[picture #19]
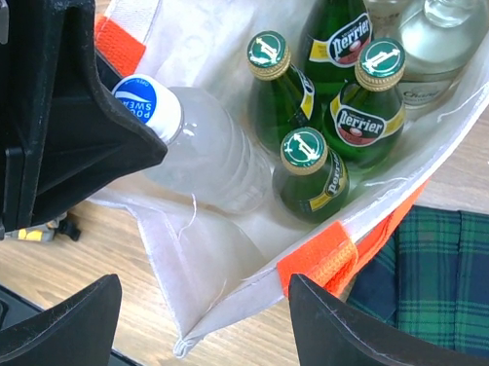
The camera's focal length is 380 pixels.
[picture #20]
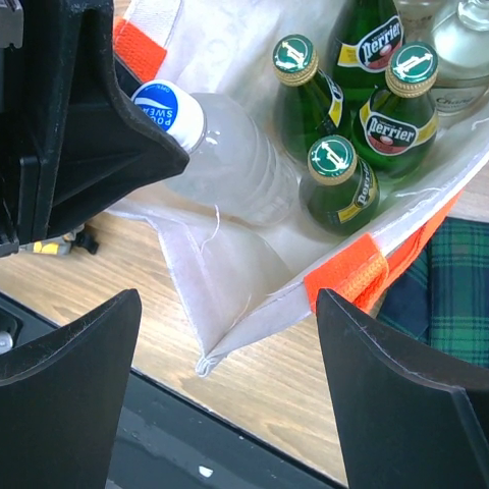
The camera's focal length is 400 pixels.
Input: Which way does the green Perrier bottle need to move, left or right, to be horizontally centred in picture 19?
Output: Left.
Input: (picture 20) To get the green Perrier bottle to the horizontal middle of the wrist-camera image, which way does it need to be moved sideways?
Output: Left.
